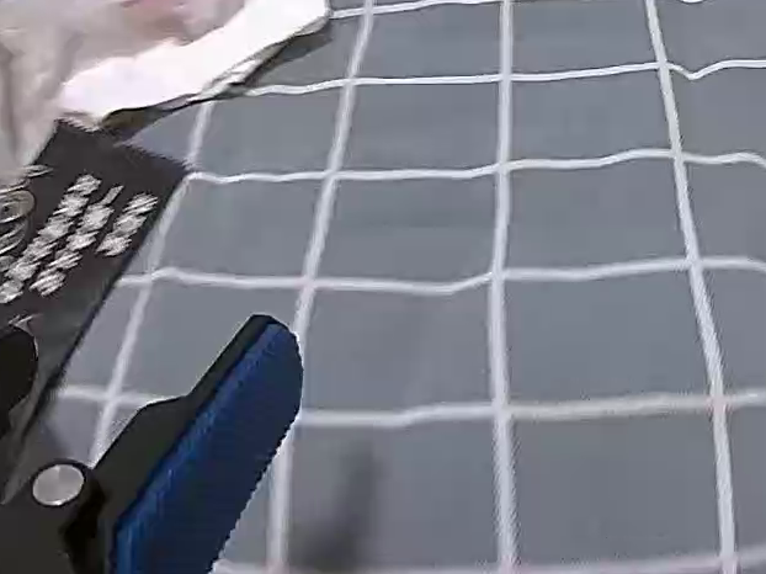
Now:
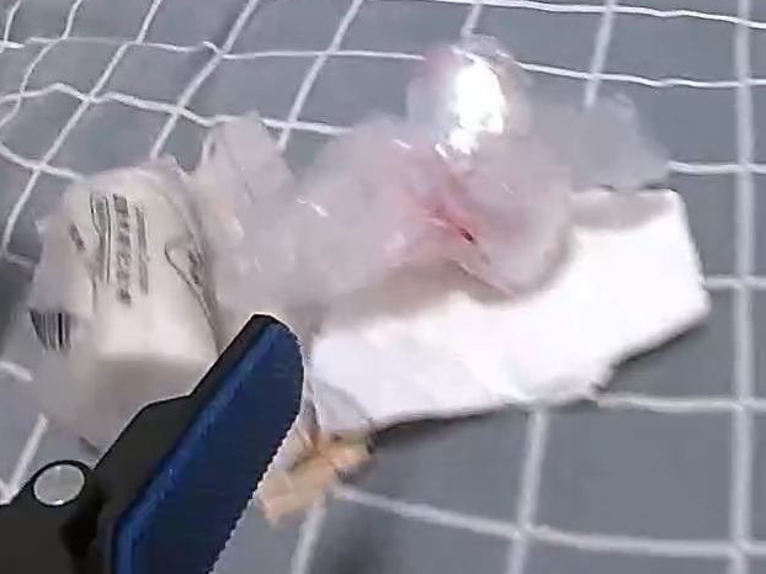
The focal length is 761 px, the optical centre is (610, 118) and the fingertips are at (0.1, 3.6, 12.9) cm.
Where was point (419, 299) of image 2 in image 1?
[140, 41]
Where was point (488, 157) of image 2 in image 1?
out of view
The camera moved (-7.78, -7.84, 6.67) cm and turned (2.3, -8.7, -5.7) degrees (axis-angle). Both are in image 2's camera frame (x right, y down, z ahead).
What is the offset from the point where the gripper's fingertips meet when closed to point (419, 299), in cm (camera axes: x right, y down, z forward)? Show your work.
Same point in image 1: (140, 41)
Lens distortion: too large to triangulate
Estimated depth ≈ 18.5 cm
Right of the camera ≈ -4.8 cm
Down from the camera ≈ 4.6 cm
Offset = (right, down, depth) - fingertips = (-4.8, 4.6, 18.5) - (0.1, 3.6, 12.9) = (-4.9, 1.0, 5.6) cm
Between the fingers? no
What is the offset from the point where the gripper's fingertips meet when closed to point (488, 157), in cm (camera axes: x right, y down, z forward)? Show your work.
Same point in image 1: out of view, so can't triangulate
Estimated depth ≈ 17.5 cm
Right of the camera = (x - centre x) × depth / focal length = (488 - 610) × 17.5 / 761 = -2.8 cm
Down from the camera = (y - centre y) × depth / focal length = (157 - 118) × 17.5 / 761 = 0.9 cm
Offset = (right, down, depth) - fingertips = (-2.8, 0.9, 17.5) - (0.1, 3.6, 12.9) = (-2.9, -2.7, 4.6) cm
Between the fingers? no
